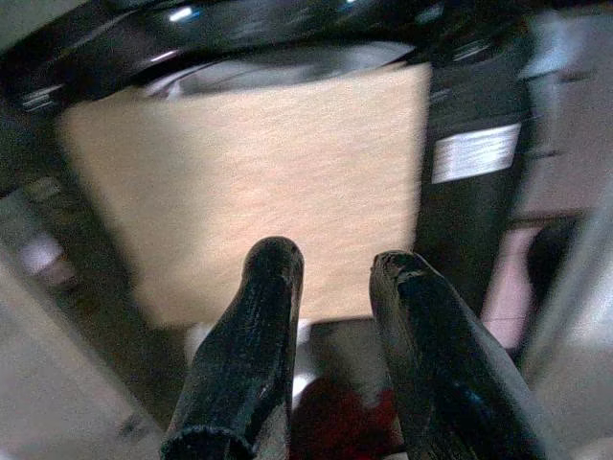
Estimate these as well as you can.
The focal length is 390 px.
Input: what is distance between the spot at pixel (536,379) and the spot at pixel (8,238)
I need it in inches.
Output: 27.1
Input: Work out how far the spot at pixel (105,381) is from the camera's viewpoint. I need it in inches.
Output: 22.8
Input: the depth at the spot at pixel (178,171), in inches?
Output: 14.9
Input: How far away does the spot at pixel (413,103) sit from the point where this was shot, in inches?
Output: 13.1
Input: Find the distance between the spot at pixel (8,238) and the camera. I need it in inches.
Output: 17.4
